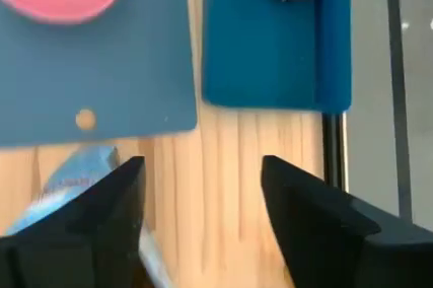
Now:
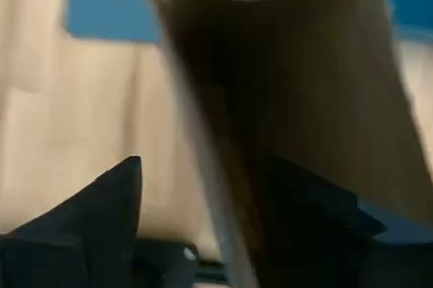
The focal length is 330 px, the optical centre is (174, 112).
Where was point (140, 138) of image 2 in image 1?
hidden
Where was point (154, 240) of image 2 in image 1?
out of view
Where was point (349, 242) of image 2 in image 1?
on the gripper
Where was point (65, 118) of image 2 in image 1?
out of view
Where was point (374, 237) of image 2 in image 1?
on the gripper
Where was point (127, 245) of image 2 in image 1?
on the gripper
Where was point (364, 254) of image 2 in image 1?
on the gripper
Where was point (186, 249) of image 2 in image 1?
out of view
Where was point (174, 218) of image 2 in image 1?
out of view
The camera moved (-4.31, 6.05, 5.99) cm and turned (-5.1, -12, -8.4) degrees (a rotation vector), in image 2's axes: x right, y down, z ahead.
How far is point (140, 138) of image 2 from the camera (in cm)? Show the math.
Same point in image 1: hidden, so can't triangulate
Estimated depth ≈ 36.0 cm
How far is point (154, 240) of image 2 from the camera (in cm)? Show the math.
Same point in image 1: out of view, so can't triangulate
Estimated depth ≈ 35.8 cm
